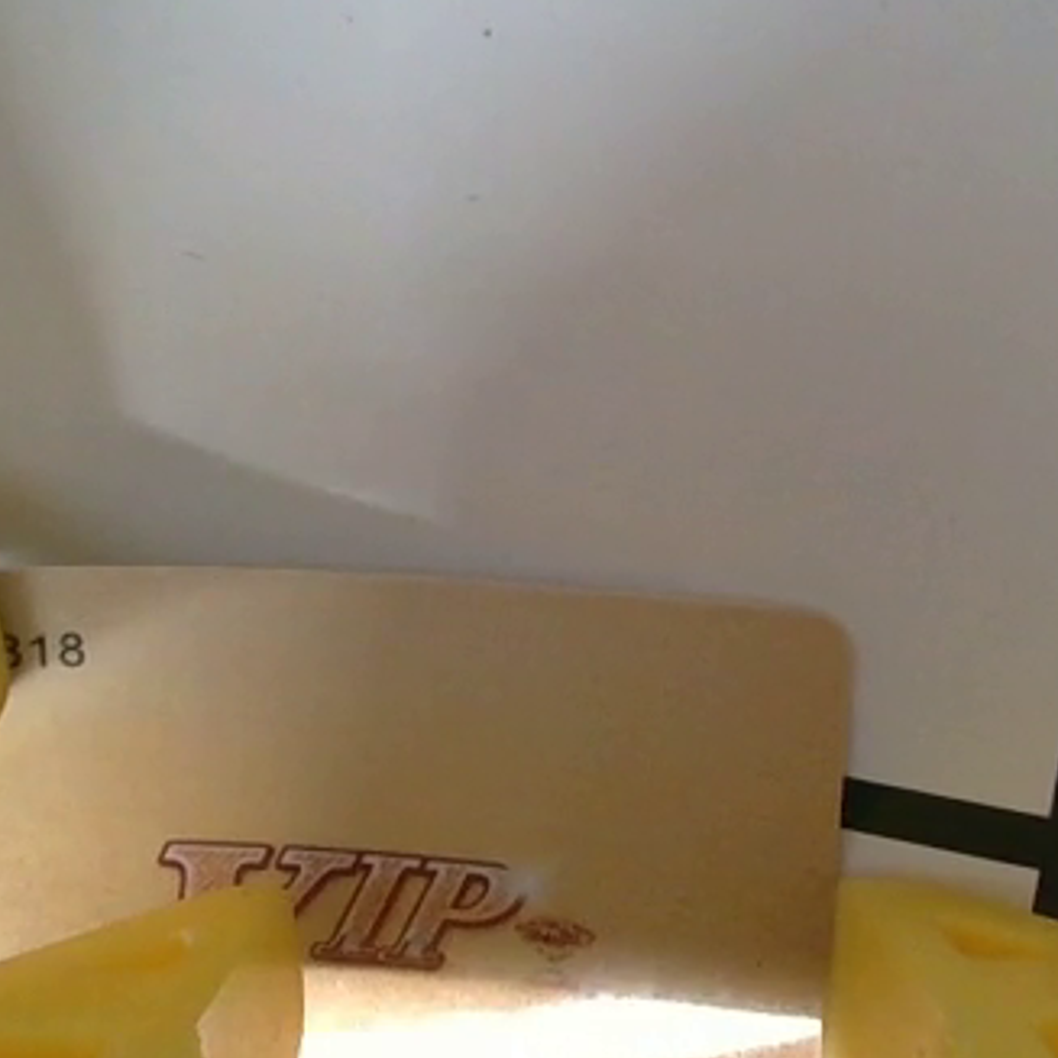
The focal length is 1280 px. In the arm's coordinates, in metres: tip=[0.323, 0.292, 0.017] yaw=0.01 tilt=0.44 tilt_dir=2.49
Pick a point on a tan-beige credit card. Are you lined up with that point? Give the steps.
Tan-beige credit card: pixel (473, 791)
Where the gripper would land: (582, 920)
Error right in the picture ≈ -0.008 m
Error up in the picture ≈ 0.010 m
Picture right, in the arm's axes = (cos(yaw), sin(yaw)) = (cos(0.01), sin(0.01)) = (1.000, 0.010)
Picture up, in the arm's axes = (-sin(yaw), cos(yaw)) = (-0.010, 1.000)
Move = error right * picture right + error up * picture up = -0.008 * (1.000, 0.010) + 0.010 * (-0.010, 1.000) = (-0.008, 0.010) m
Target = tip + move = (0.323, 0.292) + (-0.008, 0.010) = (0.315, 0.302) m
Distance to move = sqrt((-0.008)^2 + 0.010^2) = 0.013 m
Lined up (within 0.02 m)? 0.013 < 0.02, so yes
